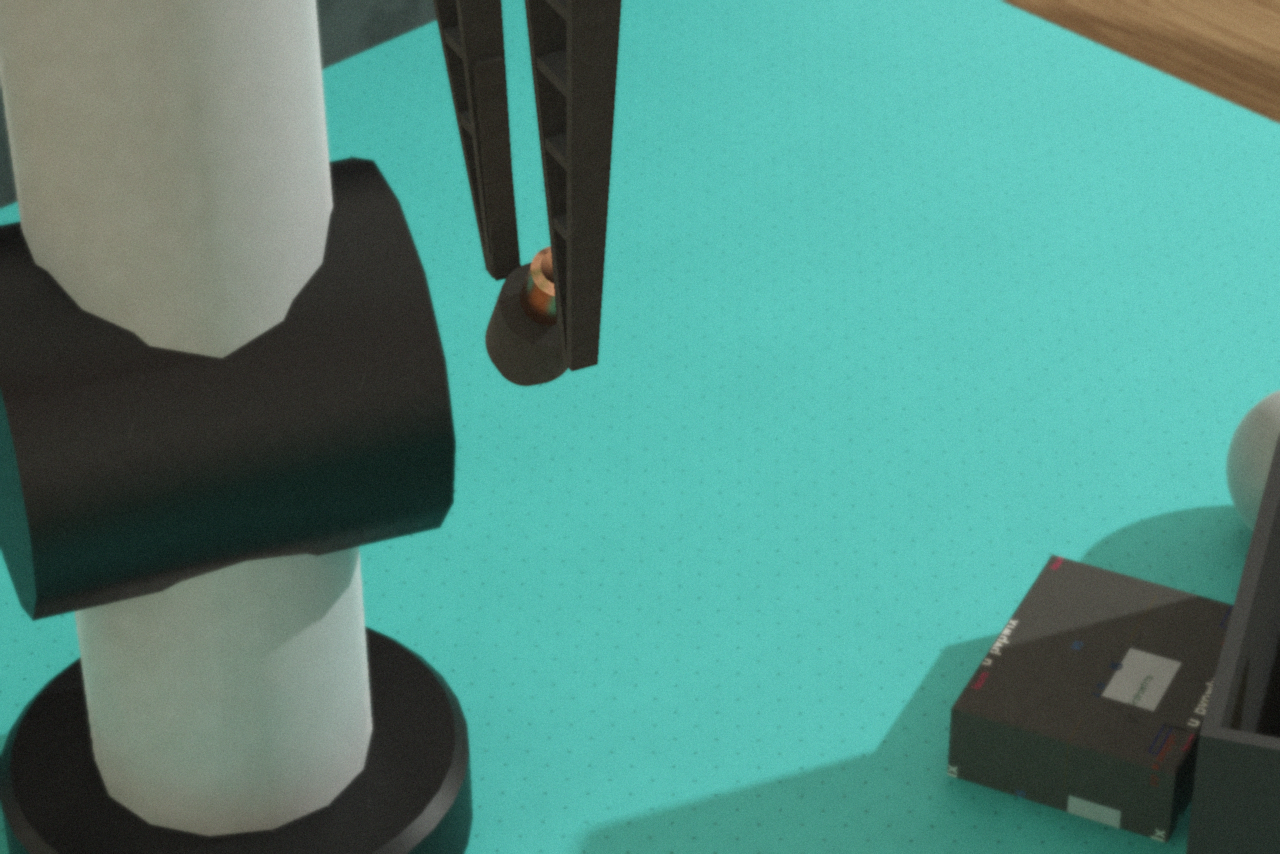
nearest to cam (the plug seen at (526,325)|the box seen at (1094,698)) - The plug.
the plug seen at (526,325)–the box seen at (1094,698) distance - 49.6 cm.
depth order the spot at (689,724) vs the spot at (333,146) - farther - The spot at (333,146).
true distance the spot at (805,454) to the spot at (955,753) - 18.0 cm.
